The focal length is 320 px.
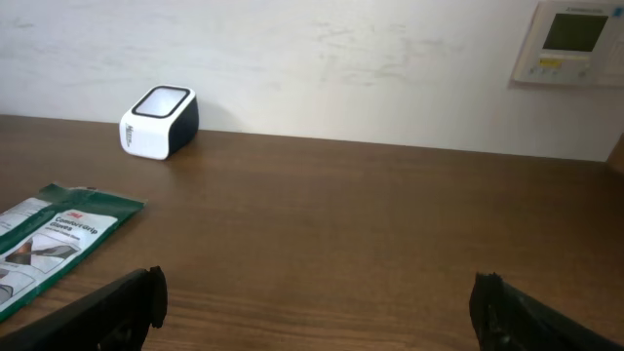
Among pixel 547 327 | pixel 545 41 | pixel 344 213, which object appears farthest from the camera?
pixel 545 41

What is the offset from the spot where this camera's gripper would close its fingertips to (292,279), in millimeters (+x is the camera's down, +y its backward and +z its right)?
(70, -221, -16)

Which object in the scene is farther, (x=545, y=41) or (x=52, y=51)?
(x=52, y=51)

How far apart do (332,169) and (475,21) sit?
13.23 inches

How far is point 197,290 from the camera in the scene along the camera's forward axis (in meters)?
0.30

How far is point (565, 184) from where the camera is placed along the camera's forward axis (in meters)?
0.53

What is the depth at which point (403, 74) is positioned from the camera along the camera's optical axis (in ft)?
1.85

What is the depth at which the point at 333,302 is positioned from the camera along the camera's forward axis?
0.29 meters

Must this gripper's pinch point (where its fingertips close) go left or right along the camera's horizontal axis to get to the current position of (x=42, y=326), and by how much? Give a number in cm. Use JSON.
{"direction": "left", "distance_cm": 5.2}

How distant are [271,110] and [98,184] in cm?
31.2

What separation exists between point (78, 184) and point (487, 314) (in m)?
0.51

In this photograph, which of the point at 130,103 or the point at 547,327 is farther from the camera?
the point at 130,103

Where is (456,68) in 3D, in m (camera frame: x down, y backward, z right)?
(-0.186, -0.552, 0.259)

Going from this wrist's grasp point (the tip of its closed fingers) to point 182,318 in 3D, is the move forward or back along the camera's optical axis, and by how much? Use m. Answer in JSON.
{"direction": "forward", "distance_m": 0.176}

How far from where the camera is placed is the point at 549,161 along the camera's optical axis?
0.61m

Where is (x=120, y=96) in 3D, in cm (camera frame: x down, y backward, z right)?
(-15.3, -61.3, -36.8)

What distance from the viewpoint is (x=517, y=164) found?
1.935ft

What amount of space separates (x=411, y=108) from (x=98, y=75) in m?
0.59

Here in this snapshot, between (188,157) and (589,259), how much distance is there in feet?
1.88

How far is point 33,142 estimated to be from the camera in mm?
542

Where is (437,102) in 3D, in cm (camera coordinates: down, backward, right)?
(-13.3, -58.4, 23.7)

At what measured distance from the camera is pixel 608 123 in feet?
1.92

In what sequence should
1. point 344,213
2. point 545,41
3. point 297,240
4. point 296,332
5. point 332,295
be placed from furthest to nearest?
point 545,41
point 344,213
point 297,240
point 332,295
point 296,332

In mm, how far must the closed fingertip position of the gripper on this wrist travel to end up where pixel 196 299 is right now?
232

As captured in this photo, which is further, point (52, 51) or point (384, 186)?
point (52, 51)

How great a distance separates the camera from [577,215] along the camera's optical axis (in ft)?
1.48

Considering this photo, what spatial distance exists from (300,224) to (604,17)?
22.76 inches
